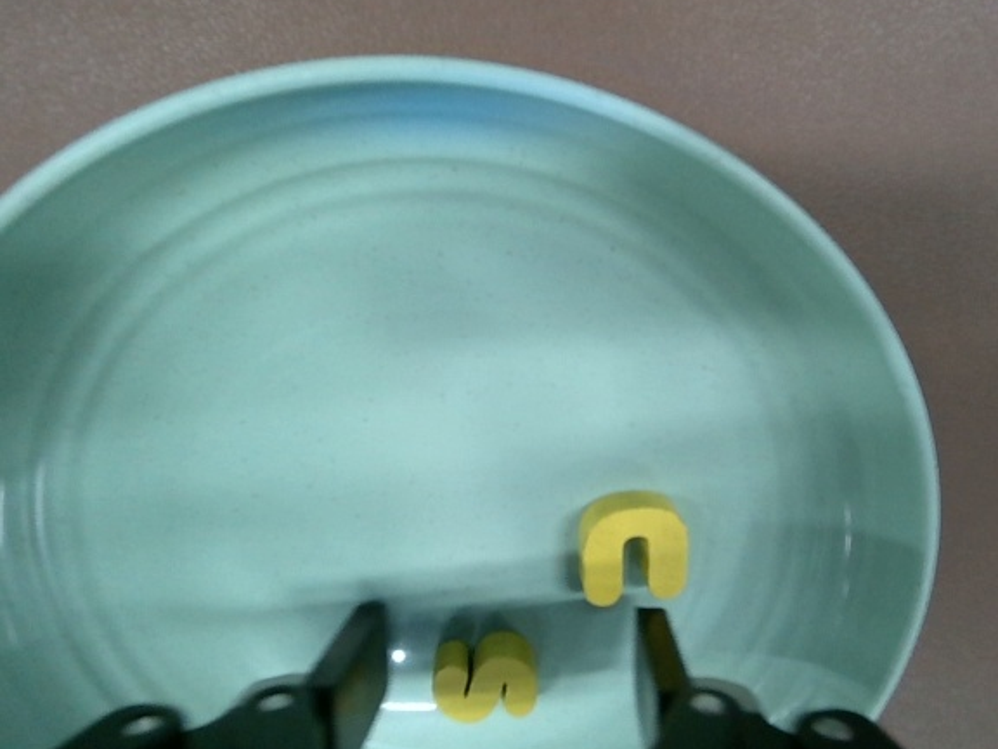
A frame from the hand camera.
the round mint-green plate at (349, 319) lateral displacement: left 1 in
